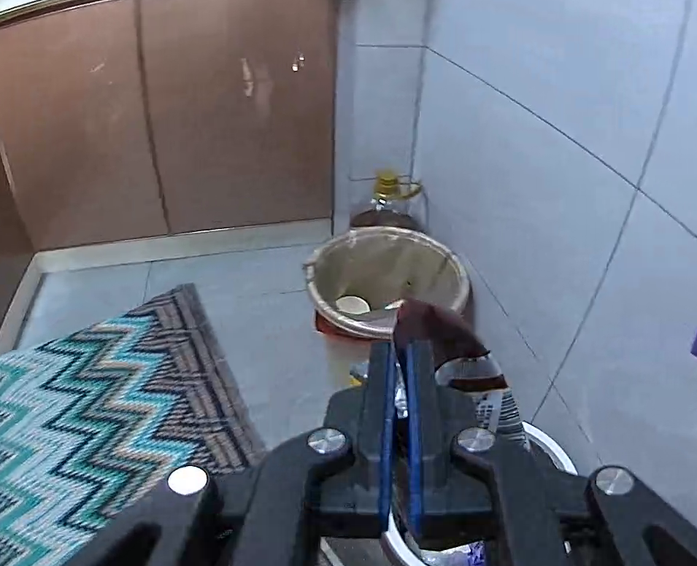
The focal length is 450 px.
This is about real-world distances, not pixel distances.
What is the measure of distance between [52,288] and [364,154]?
3.130 ft

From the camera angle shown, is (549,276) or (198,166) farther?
(198,166)

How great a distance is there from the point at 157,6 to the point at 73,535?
948 mm

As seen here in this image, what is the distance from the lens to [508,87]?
53.3 cm

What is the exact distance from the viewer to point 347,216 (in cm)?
110.4

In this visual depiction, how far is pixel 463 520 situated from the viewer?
0.223 feet

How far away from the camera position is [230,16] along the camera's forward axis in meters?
0.816

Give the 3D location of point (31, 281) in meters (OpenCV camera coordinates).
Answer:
(-0.904, 0.023, 1.040)

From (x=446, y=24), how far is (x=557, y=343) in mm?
560

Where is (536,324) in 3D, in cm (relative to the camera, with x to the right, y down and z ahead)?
(25.1, 6.0, 56.8)

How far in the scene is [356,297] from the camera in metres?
0.899

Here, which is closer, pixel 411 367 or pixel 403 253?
pixel 411 367

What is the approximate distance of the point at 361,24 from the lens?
0.735 metres

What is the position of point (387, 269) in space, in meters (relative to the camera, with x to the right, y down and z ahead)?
(0.076, -0.026, 0.877)

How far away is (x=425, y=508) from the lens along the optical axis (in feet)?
0.228

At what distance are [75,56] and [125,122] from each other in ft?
0.681

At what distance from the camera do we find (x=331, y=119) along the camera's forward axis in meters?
1.035

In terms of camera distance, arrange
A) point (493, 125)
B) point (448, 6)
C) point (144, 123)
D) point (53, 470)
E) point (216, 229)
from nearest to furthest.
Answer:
point (53, 470) → point (493, 125) → point (448, 6) → point (144, 123) → point (216, 229)

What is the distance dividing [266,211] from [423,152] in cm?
47.7

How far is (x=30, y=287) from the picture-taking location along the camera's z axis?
103.0 centimetres

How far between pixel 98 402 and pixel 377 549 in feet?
1.714

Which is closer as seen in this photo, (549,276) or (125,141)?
(549,276)

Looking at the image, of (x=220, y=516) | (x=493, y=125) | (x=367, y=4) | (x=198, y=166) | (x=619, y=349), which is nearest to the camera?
(x=220, y=516)
